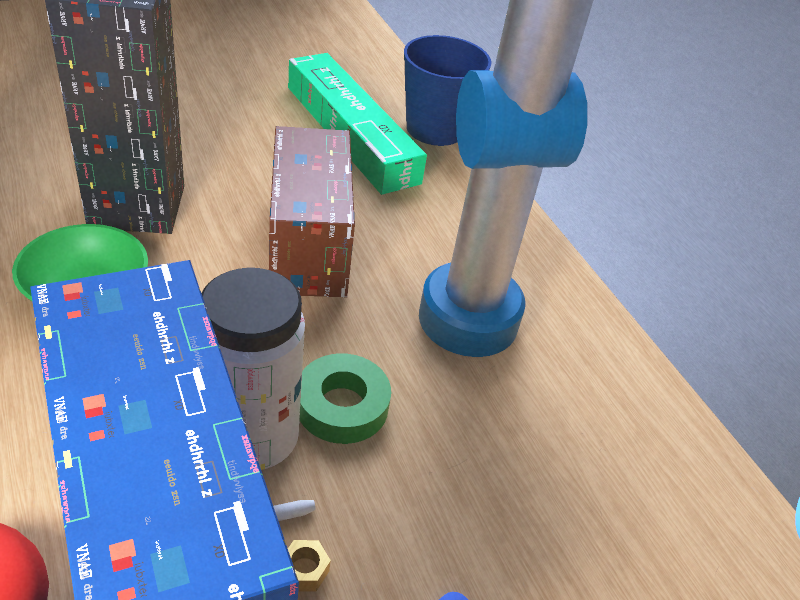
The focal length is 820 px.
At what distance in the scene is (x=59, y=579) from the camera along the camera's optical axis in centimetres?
47.1

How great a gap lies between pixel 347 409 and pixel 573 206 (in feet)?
4.999

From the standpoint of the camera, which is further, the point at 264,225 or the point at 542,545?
the point at 264,225

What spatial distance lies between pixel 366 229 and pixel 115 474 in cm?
47.3

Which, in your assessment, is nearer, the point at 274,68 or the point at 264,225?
the point at 264,225

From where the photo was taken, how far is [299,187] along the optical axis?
63.7 centimetres

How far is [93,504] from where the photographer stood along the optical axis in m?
0.271

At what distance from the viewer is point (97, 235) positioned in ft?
2.151

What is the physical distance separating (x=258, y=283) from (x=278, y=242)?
5.77 inches

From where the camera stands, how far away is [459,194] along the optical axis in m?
0.787

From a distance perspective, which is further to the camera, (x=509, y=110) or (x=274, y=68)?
(x=274, y=68)

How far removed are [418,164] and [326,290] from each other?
180 mm

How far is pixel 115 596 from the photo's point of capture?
25.0 cm

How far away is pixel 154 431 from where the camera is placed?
0.294 meters

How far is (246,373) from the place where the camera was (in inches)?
18.28

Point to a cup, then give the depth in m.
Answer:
[436,90], 0.789 m

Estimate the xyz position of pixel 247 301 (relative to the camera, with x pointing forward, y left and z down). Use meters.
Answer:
(0.466, 0.086, 0.001)

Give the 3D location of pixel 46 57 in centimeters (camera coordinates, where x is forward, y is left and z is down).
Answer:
(87.4, 37.6, -25.8)
